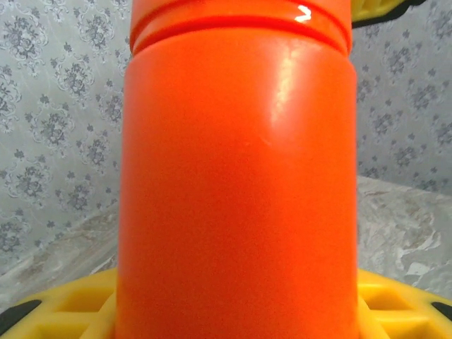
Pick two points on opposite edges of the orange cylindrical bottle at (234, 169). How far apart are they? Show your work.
Actual size ≈ 4.7 cm
Edges: (122, 169), (354, 169)
Size in the image = 354 − 122 = 232 px
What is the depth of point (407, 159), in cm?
59.8
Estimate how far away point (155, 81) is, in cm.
5.1
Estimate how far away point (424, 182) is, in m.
0.600
